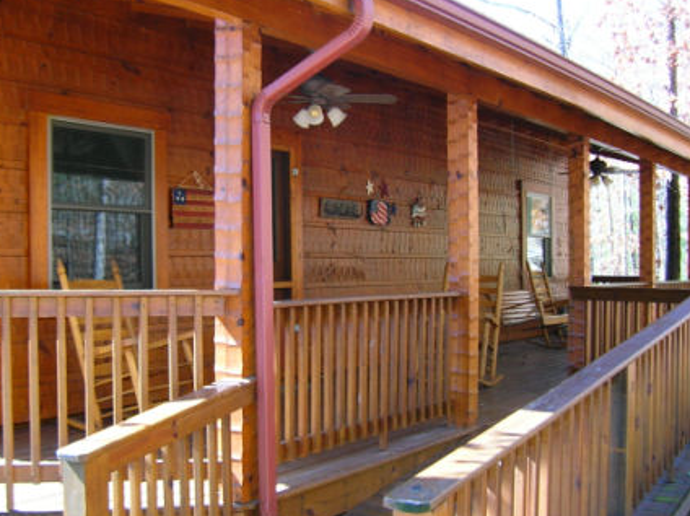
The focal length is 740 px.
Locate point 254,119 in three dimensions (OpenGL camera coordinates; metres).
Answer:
(-0.42, 0.64, -3.42)

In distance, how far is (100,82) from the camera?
15.9 feet

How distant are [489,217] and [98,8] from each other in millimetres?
5971

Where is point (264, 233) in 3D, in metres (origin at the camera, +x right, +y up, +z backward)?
(-0.37, 0.11, -3.43)

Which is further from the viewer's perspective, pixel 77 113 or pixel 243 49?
pixel 77 113

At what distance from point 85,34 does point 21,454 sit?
2.66m

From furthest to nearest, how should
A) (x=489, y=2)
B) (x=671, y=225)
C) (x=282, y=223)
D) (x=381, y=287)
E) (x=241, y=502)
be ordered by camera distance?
1. (x=489, y=2)
2. (x=671, y=225)
3. (x=381, y=287)
4. (x=282, y=223)
5. (x=241, y=502)

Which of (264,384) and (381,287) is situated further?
(381,287)

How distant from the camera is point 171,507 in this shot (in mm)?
2840

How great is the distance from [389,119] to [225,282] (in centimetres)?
456

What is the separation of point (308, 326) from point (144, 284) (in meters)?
1.74

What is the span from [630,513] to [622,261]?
85.5 feet

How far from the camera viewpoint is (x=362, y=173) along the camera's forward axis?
7144mm

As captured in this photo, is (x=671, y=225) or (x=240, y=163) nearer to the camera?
(x=240, y=163)

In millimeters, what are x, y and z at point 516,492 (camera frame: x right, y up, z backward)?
(550, -753, -2399)

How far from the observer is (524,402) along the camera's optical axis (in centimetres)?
591

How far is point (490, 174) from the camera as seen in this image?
377 inches

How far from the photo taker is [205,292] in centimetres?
333

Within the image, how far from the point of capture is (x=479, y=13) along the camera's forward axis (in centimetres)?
426

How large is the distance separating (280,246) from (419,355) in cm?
198

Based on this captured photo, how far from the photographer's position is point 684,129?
7.92 m

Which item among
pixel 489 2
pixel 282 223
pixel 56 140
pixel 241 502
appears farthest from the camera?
pixel 489 2

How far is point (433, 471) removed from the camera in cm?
210
